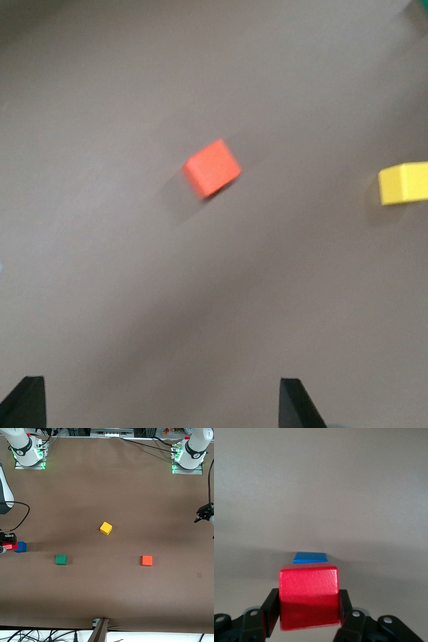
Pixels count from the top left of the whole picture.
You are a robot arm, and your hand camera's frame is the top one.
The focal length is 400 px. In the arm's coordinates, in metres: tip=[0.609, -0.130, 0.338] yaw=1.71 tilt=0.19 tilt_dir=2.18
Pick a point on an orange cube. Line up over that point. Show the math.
Orange cube: at (211, 169)
Where the gripper would land: (136, 284)
Error right in the image ≈ 0.092 m
Error up in the image ≈ 0.142 m
Image right, in the arm's axes = (cos(yaw), sin(yaw)) = (cos(1.71), sin(1.71)) = (-0.139, 0.990)
Image up, in the arm's axes = (-sin(yaw), cos(yaw)) = (-0.990, -0.139)
Move = error right · image right + error up · image up = 0.092 · (-0.139, 0.990) + 0.142 · (-0.990, -0.139) = (-0.153, 0.071) m
Goal = tip + move = (0.609, -0.130) + (-0.153, 0.071) = (0.456, -0.059) m
Distance to move = √((-0.153)² + 0.071²) = 0.169 m
Lined up already (within 0.02 m)? 0.169 ≥ 0.02, so no
